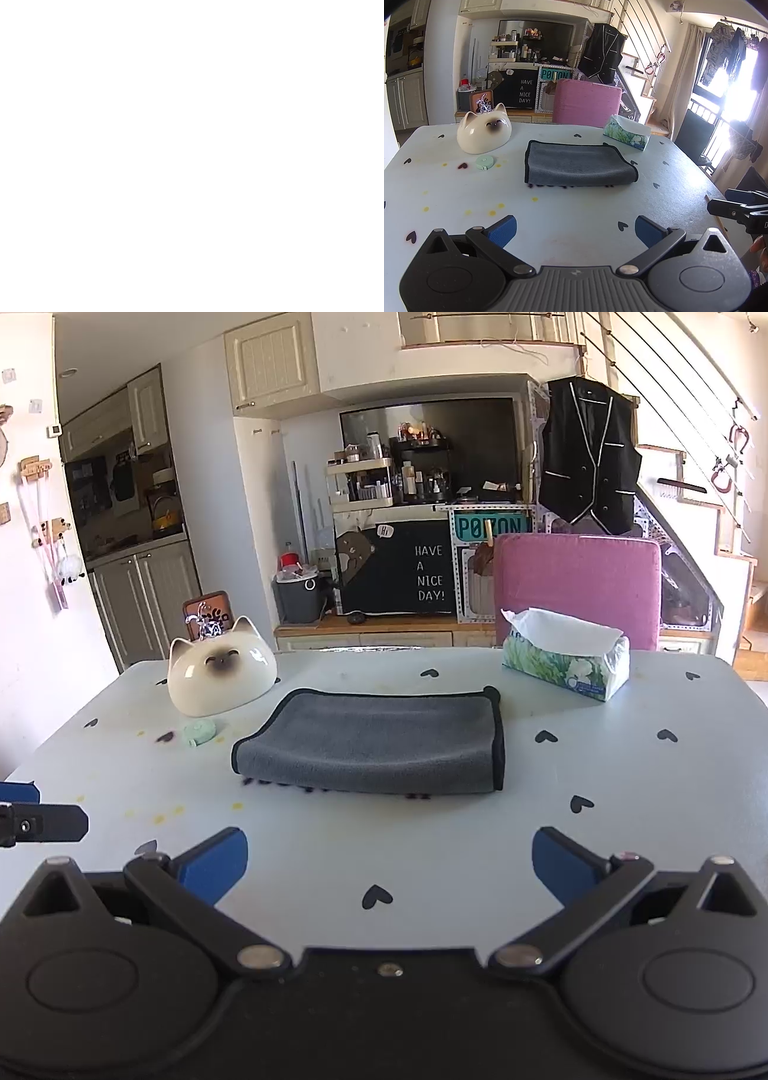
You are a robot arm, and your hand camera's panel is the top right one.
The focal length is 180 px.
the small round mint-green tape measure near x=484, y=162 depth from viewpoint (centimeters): 41
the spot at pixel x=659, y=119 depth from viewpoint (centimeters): 294
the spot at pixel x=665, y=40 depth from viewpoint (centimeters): 175
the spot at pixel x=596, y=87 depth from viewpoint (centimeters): 181
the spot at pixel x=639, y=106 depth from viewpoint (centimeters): 229
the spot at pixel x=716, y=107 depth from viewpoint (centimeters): 201
